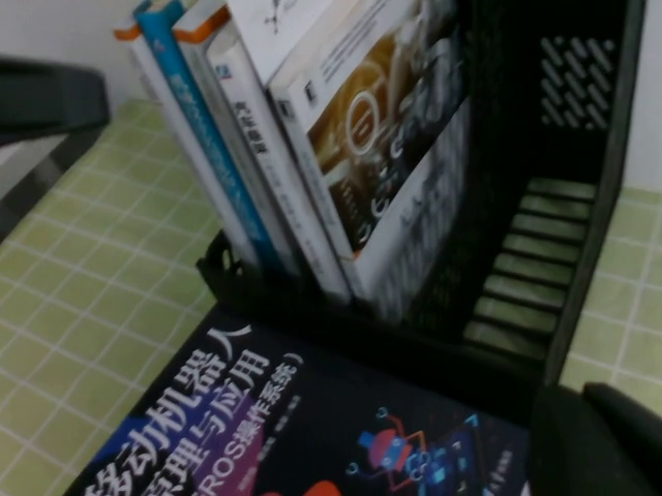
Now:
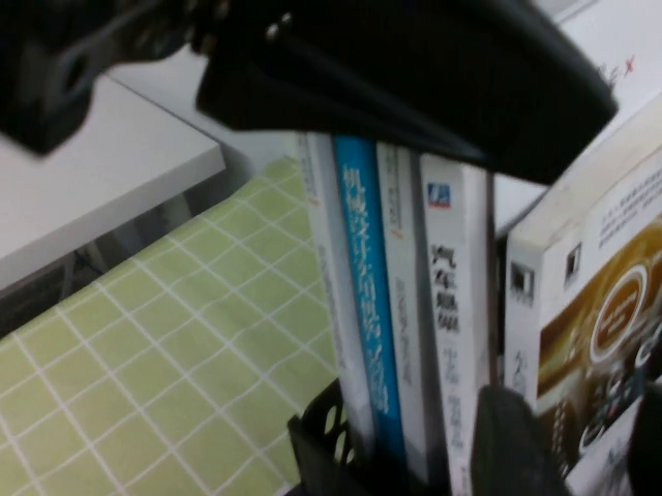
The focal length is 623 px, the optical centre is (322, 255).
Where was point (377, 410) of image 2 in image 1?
[253, 240]
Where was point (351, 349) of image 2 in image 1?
[220, 202]
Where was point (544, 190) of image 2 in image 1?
[287, 57]
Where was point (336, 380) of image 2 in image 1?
[221, 230]
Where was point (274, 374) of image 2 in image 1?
[180, 260]
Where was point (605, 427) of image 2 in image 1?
[389, 199]
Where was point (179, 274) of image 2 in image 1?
[76, 214]
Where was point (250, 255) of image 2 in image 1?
[131, 182]
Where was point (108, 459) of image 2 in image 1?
[72, 354]
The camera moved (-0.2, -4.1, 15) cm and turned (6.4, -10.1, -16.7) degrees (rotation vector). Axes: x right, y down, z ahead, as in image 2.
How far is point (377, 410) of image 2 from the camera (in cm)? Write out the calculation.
In image 1: (253, 240)
Lens distortion: small
Without the rotation = (253, 240) rotated by (-6.4, 10.1, 16.7) degrees = (359, 306)
Shift in y = 306 - 410 = -104 px
Pixels from centre = 306 - 255 = 51 px
Depth = (focal length * move down - pixels from centre * move ahead) / shift = (623 * (-4.1) - 51 * 15) / (-104) = (-2554.3 - 765) / (-104) = -3319.3 / (-104) = 31.9 cm
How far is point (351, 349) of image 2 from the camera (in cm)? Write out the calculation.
In image 1: (220, 202)
Lens distortion: small
Without the rotation = (220, 202) rotated by (-6.4, 10.1, 16.7) degrees = (339, 260)
Shift in y = 260 - 349 = -89 px
Pixels from centre = 260 - 255 = 5 px
Depth = (focal length * move down - pixels from centre * move ahead) / shift = (623 * (-4.1) - 5 * 15) / (-89) = (-2554.3 - 75) / (-89) = -2629.3 / (-89) = 29.5 cm
